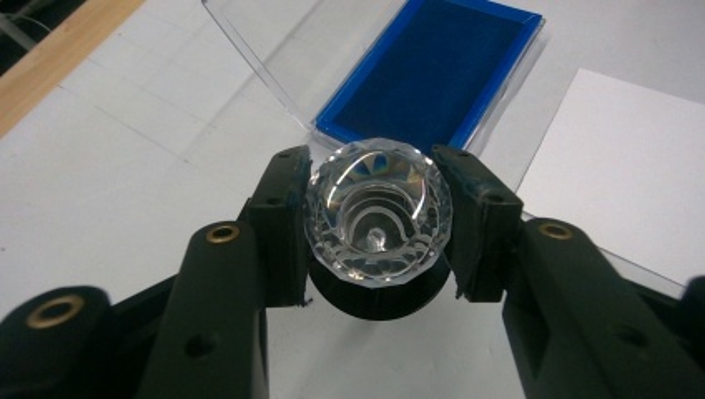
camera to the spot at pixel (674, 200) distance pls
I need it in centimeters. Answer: around 18.0 centimeters
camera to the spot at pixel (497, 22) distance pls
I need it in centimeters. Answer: around 22.4 centimeters
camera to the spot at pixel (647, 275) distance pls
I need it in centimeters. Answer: around 16.9 centimeters
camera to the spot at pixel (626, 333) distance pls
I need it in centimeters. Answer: around 5.4 centimeters
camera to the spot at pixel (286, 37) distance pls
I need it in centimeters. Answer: around 26.9 centimeters
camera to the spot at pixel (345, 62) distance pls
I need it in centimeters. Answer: around 25.0 centimeters
